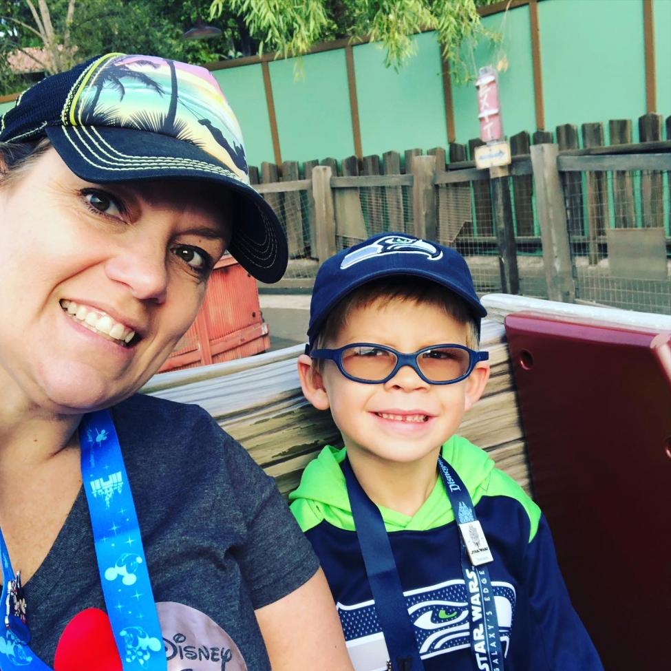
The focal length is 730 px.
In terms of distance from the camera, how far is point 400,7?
26.6 ft

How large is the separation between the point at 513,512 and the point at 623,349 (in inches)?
16.6

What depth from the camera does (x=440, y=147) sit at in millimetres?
8875

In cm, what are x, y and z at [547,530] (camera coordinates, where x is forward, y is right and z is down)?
(163, 47, 44)

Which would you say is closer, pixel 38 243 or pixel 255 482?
pixel 38 243

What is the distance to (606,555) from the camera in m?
1.68

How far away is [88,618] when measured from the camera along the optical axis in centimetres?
102

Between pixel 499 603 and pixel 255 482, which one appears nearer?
pixel 255 482

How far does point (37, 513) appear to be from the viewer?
3.52ft

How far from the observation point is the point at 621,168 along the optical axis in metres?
5.19

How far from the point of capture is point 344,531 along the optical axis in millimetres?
1537

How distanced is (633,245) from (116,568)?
4.83m

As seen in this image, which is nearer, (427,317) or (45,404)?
(45,404)

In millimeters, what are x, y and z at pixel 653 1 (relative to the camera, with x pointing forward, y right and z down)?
(7375, 3199, -3366)

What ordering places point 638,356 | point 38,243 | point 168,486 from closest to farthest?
point 38,243, point 168,486, point 638,356

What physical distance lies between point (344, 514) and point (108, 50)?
12.3m

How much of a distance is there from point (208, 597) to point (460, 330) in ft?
2.48

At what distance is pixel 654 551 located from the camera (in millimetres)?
1562

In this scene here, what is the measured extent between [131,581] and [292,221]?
834cm

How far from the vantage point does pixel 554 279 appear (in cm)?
604

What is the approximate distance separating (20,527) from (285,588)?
43cm

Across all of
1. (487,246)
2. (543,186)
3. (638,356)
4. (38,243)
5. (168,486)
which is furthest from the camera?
(487,246)

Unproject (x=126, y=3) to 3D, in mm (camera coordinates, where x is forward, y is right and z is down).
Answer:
(12180, -3465, -5512)
